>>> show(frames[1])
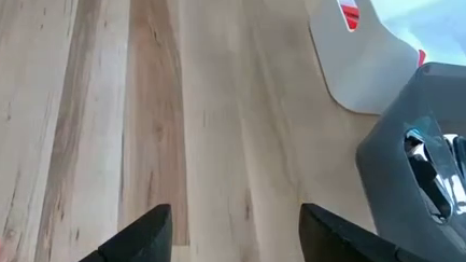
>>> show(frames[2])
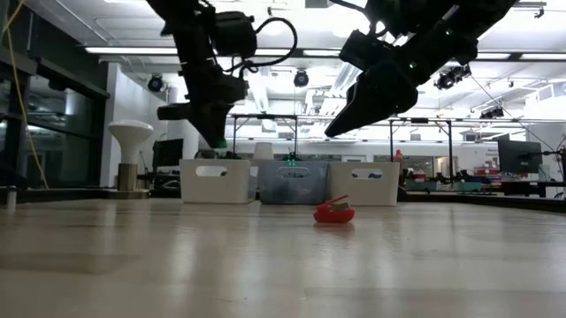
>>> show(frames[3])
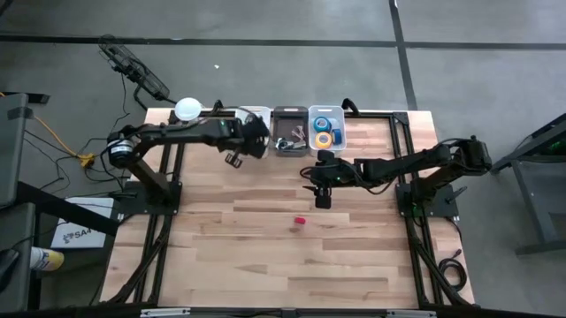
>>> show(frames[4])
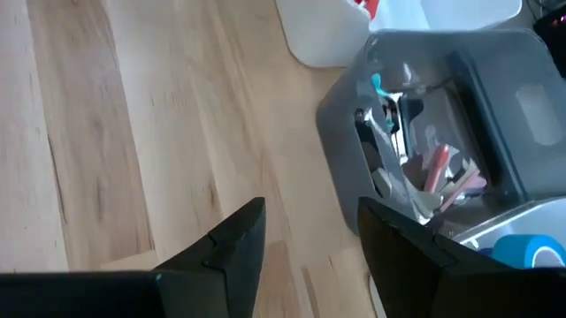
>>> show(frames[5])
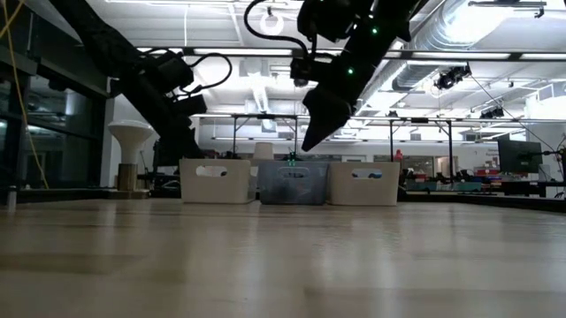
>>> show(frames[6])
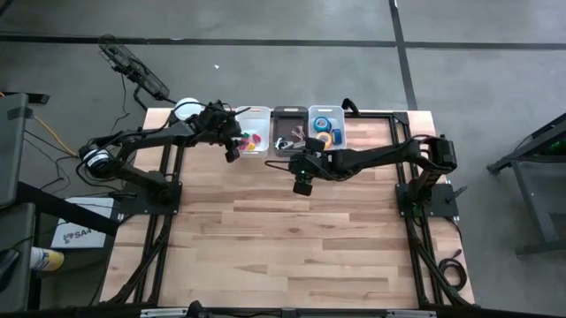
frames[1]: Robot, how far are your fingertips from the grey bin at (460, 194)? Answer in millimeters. 138mm.
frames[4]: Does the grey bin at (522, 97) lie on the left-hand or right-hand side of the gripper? Right.
